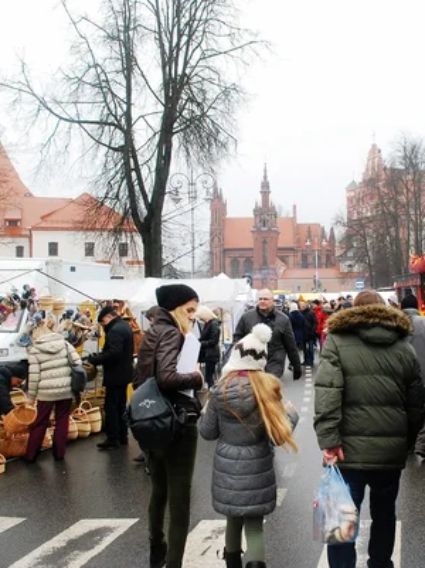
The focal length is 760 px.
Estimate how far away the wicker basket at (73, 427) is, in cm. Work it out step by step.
Edge pixels: (72, 416), (70, 440)
Physical size: about 37.0 cm
Apparent size = sqrt((72 - 70)^2 + (440 - 416)^2) = 24 px
Depth = focal length * physical size / apparent size = 760 * 37.0 / 24 = 1171.7 cm
